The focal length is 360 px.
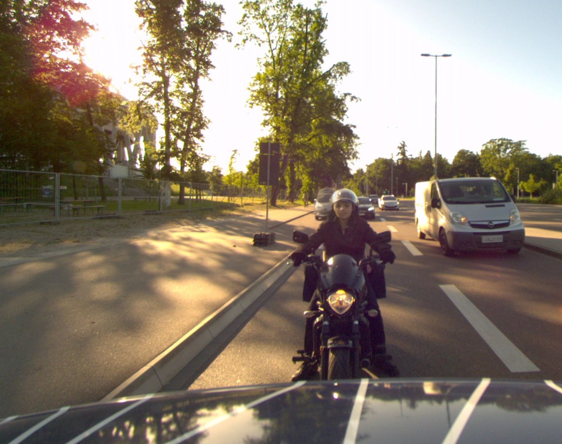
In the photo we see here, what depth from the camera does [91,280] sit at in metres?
7.44

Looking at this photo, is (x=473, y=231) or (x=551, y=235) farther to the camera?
(x=551, y=235)

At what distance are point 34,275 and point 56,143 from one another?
1054 inches

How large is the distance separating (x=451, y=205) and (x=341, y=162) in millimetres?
66686

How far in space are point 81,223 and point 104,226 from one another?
221 centimetres

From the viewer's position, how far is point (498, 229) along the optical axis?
23.8ft

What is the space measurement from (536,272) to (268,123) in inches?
1348

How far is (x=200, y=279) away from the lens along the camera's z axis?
285 inches

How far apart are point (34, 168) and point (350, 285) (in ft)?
107

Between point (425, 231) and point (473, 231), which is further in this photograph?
point (425, 231)

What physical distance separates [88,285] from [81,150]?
78.9 ft

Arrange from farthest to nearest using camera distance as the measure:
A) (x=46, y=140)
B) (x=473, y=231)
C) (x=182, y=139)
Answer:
(x=46, y=140) > (x=182, y=139) > (x=473, y=231)

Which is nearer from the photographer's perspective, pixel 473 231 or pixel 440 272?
pixel 440 272

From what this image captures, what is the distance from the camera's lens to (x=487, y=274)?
21.4 ft

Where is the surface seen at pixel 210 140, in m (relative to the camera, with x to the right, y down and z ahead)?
(-6.28, -8.05, 37.59)

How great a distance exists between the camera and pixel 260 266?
8.26 metres

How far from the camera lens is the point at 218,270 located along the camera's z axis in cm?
796

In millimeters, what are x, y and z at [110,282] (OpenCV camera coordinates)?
(-2798, 1026, 7219)

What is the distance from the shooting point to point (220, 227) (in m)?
17.0

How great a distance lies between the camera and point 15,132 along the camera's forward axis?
94.1 feet

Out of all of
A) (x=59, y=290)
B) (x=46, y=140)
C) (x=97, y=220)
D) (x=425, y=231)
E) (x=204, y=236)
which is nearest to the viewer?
(x=59, y=290)

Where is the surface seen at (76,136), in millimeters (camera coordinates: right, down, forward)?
(-16028, -7203, 34191)

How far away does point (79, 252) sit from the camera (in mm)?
10690
